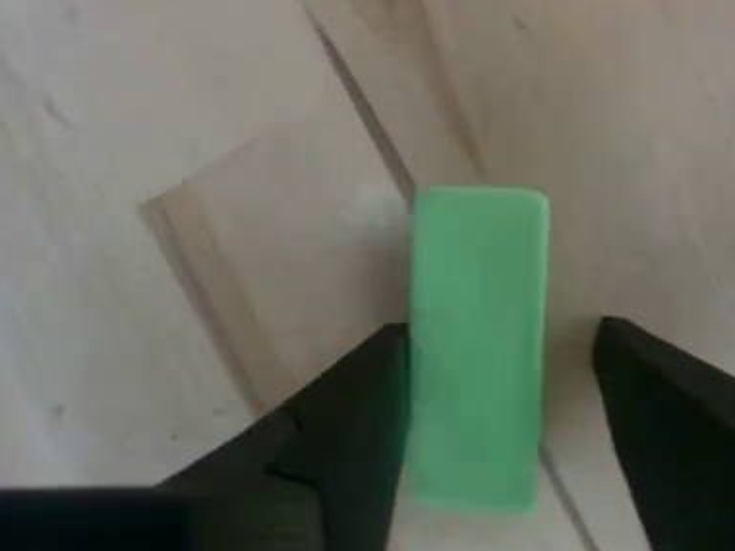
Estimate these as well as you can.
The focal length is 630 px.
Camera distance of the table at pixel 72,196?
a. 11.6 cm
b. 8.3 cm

a

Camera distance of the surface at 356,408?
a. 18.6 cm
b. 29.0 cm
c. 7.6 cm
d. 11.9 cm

c

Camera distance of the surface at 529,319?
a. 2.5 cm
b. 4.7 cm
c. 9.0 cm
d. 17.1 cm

c

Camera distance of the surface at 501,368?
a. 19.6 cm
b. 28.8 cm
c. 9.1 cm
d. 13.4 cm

c

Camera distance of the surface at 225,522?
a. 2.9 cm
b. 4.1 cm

b

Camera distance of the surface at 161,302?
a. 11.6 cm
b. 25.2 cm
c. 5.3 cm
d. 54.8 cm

a

